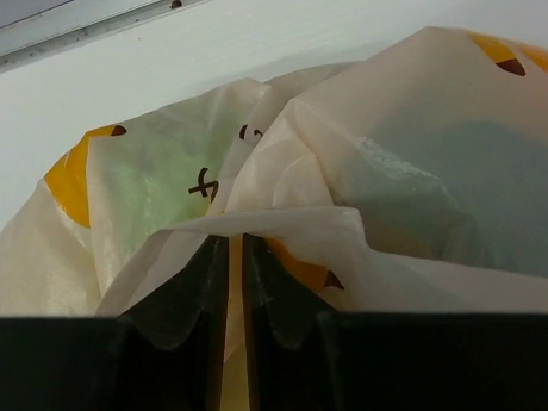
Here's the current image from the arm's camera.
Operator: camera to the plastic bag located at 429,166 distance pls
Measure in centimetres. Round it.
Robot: Around 16 cm
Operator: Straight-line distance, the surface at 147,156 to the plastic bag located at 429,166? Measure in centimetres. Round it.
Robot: Around 10 cm
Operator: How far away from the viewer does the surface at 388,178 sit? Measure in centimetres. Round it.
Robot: Around 15 cm
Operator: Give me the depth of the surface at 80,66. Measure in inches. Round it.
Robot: Around 11 in
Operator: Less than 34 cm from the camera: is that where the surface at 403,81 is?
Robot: Yes
